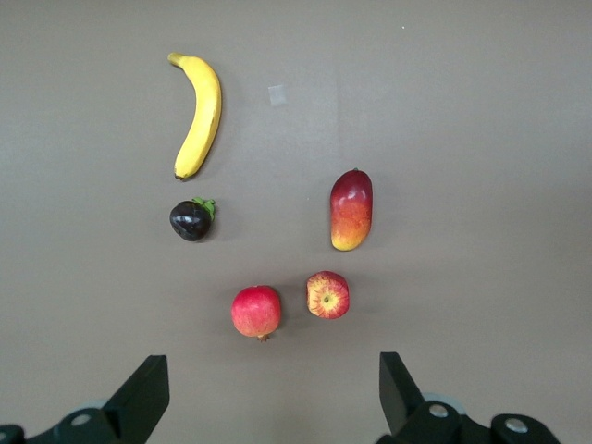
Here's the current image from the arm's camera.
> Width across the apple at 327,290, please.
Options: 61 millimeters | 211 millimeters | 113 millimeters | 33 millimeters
61 millimeters
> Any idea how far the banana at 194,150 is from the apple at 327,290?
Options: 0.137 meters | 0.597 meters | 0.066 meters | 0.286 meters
0.286 meters
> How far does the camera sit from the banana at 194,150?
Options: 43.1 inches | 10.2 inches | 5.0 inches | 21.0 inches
21.0 inches
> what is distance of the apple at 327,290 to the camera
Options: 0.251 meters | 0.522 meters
0.522 meters
